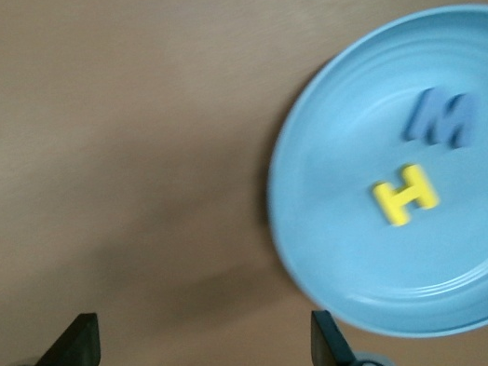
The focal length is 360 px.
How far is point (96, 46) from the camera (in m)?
0.214
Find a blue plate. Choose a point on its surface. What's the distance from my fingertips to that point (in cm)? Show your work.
Where the fingertips would meet: at (205, 316), depth: about 16.4 cm
Blue plate: at (302, 239), depth: about 22.8 cm
Forward = object depth - fingertip depth = 22.8 - 16.4 = 6.4 cm
Right of the fingertips: about 5.7 cm
Down from the fingertips: about -2.5 cm
Straight-line distance = sqrt(forward^2 + right^2 + down^2) = sqrt(6.4^2 + 5.7^2 + (-2.5)^2) = 8.9 cm
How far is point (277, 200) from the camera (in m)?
0.213
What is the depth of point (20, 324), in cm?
26.0
